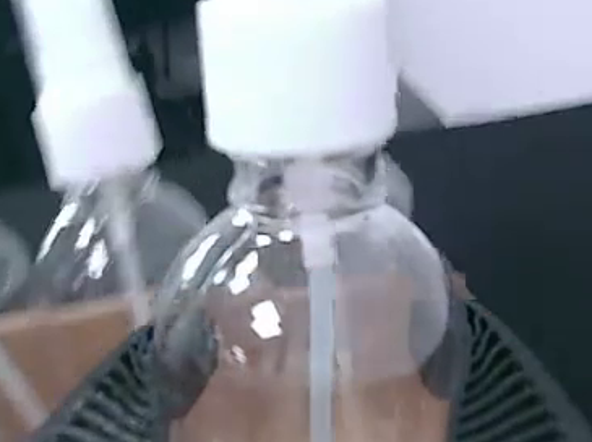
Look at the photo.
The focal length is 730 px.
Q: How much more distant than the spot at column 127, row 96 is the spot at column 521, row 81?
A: Approximately 68 cm.
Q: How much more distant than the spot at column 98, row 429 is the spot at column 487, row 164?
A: Approximately 25 cm.
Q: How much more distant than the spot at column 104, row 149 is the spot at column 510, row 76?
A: Approximately 71 cm.
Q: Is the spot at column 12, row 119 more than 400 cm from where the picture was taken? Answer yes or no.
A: No.
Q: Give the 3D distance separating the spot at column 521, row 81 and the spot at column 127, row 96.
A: Approximately 76 cm.
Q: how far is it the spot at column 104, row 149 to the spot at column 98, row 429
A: Approximately 7 cm.
